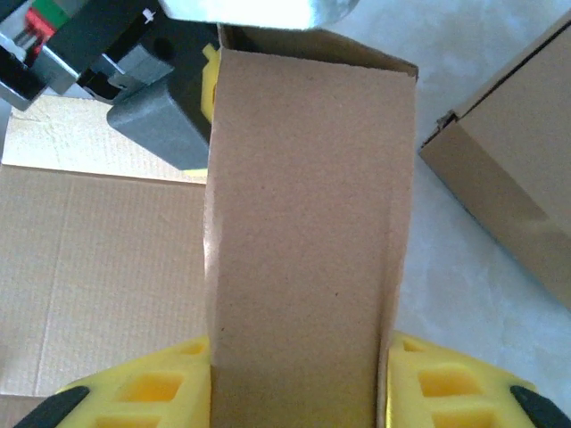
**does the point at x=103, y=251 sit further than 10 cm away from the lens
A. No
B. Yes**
B

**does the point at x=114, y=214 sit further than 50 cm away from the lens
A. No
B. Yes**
A

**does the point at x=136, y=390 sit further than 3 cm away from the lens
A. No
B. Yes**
B

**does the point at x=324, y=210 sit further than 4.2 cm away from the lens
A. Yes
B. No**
A

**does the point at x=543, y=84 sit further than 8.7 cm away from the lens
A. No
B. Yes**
B

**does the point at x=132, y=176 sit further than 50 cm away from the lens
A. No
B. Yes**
A

